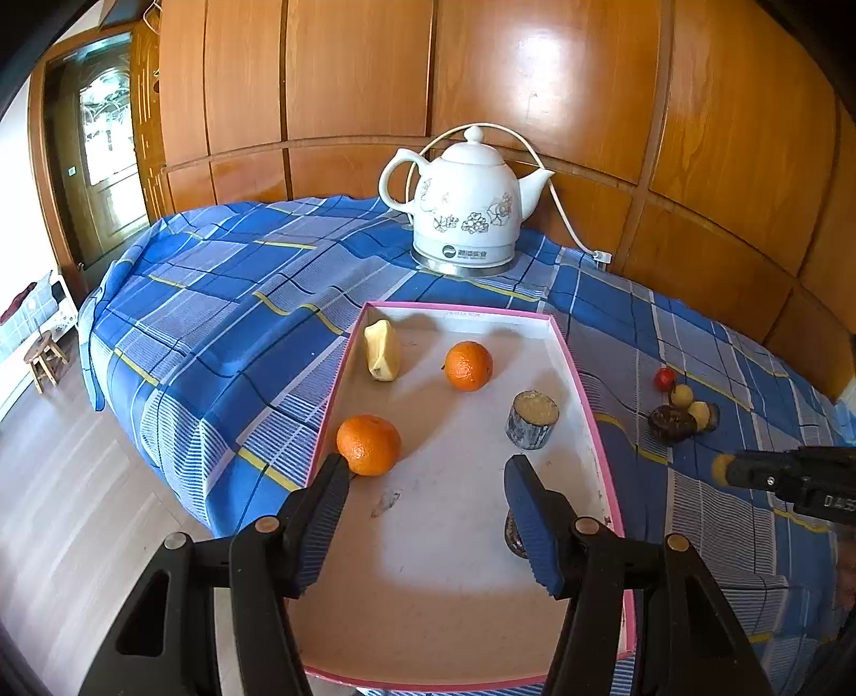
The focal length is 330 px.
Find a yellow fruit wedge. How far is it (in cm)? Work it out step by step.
Pixel: (381, 341)
Edges: (379, 321), (387, 381)
Size in pixels = √((387 − 379)² + (381 − 321)²) = 61 px
True size ≈ 5.1 cm
Distance from the camera = focal length × true size ÷ size in pixels = 330 × 5.1 ÷ 61 = 27.6 cm
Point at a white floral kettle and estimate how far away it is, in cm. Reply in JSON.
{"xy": [468, 209], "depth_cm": 35.6}
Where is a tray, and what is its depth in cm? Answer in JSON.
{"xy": [420, 600], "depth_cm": 15.4}
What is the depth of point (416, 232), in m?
0.418
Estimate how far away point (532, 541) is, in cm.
8.0
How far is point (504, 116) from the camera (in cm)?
41.0
